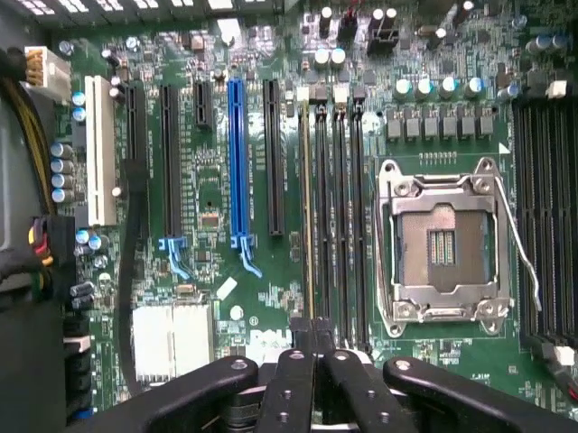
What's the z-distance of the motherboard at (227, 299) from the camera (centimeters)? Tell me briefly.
From the lens, the motherboard at (227, 299) is about 21 centimeters away.

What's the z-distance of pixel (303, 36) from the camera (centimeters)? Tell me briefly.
From the lens, pixel (303, 36) is about 21 centimeters away.

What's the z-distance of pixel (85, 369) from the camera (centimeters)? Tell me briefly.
From the lens, pixel (85, 369) is about 21 centimeters away.

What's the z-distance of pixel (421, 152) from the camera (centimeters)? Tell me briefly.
From the lens, pixel (421, 152) is about 21 centimeters away.

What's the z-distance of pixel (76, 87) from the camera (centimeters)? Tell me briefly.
From the lens, pixel (76, 87) is about 22 centimeters away.

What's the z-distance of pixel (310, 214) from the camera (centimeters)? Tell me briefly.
From the lens, pixel (310, 214) is about 21 centimeters away.

